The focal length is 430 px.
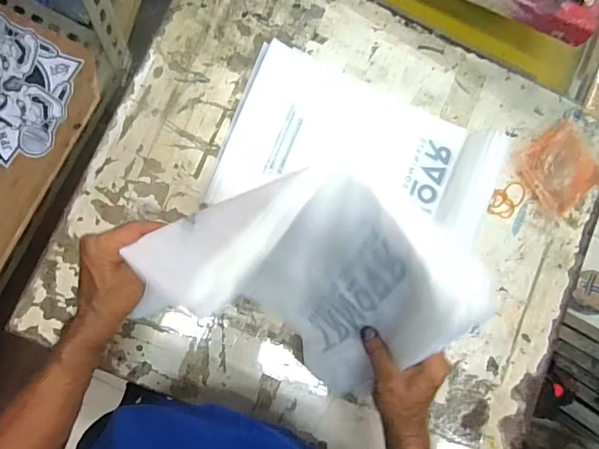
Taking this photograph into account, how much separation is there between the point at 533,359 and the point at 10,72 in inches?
31.65

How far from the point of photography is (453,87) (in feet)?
2.245

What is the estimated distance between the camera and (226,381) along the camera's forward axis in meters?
0.557

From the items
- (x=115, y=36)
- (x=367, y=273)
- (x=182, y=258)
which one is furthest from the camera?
(x=115, y=36)

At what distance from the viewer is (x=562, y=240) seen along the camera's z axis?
0.670 meters

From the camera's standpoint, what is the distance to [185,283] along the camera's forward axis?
1.177 ft

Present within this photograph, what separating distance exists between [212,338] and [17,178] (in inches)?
12.38

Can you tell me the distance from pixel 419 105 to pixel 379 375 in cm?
41.3

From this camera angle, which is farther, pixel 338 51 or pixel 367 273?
pixel 338 51

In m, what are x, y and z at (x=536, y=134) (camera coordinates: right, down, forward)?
(0.352, -0.131, 0.680)

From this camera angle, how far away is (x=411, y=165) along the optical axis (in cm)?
64.4

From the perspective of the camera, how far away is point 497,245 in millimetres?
647

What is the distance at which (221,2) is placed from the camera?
0.644 metres

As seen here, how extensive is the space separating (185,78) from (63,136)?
18.4 centimetres

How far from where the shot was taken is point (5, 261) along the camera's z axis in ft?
1.663

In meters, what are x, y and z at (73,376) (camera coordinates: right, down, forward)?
(-0.208, 0.141, 0.376)

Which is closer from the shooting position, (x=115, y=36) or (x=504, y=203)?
(x=115, y=36)

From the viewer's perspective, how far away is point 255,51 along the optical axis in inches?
25.08

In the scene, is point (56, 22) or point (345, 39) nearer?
point (56, 22)

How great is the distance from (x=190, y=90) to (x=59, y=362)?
403mm

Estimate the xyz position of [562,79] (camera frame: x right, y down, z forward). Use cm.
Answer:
(42.4, -23.2, 74.8)

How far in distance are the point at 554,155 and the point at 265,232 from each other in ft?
1.680

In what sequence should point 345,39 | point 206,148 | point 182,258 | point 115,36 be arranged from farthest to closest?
point 345,39 → point 206,148 → point 115,36 → point 182,258
